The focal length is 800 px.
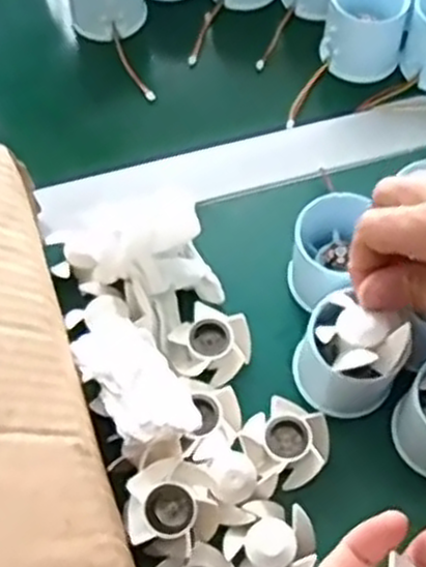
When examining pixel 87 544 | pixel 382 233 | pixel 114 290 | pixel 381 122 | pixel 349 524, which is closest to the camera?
pixel 87 544

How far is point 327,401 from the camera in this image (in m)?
0.425

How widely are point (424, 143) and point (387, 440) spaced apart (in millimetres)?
206

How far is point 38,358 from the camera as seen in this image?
1.204 ft

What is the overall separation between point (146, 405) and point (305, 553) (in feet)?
0.342

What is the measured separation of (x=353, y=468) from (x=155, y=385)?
0.117 meters

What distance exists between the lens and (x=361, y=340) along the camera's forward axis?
14.95 inches

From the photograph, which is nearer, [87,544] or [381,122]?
[87,544]

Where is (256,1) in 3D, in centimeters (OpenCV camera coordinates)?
(3.2, -20.8, 59.3)

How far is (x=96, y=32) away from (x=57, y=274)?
20.8 cm

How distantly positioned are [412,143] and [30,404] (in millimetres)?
306

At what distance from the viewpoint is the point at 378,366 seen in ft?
1.276

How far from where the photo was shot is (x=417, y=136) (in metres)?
0.524

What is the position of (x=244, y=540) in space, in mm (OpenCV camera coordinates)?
(15, 124, 384)

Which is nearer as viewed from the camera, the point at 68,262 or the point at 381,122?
the point at 68,262

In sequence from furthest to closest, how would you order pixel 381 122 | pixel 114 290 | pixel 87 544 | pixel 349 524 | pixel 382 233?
pixel 381 122, pixel 114 290, pixel 349 524, pixel 382 233, pixel 87 544

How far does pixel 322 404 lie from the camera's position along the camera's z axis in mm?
426

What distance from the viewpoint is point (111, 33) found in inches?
22.59

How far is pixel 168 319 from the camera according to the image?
1.487ft

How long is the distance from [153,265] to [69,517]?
15.8 cm

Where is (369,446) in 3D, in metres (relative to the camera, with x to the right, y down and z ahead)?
(0.083, 0.087, 0.420)

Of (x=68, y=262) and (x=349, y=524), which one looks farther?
(x=68, y=262)

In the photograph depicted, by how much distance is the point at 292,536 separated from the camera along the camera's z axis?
38.1 cm
